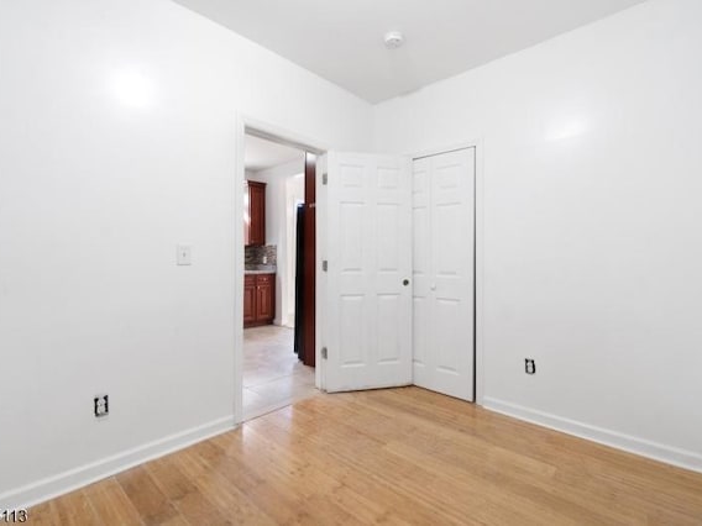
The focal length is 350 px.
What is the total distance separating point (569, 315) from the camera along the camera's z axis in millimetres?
2401

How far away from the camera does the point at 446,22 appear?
91.5 inches

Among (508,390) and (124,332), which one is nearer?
(124,332)

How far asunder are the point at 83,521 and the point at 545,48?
389 cm

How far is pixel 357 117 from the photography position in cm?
345

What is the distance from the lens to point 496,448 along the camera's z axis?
2.15m

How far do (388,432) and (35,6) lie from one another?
3.07 metres

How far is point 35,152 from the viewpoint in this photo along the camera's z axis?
5.61 feet

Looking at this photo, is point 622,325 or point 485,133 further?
point 485,133

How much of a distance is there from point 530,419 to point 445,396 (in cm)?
69

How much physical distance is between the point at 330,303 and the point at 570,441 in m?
2.00

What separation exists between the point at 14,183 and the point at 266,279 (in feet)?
14.8

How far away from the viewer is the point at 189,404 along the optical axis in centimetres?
224

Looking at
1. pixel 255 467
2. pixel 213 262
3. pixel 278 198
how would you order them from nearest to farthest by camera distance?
pixel 255 467, pixel 213 262, pixel 278 198

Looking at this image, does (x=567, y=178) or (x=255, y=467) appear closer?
(x=255, y=467)

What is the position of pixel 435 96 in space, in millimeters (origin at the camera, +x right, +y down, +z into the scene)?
(774, -1512, 3134)

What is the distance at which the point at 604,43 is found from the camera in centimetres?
225

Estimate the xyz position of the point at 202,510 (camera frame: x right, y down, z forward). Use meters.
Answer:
(-0.69, 1.16, 1.63)

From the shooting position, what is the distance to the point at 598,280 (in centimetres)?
228

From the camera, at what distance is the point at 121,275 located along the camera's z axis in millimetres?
1972

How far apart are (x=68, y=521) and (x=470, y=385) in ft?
8.56

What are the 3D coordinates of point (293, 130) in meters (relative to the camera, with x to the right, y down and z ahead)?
(-0.46, -1.08, 2.83)

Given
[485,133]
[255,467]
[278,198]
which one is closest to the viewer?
[255,467]
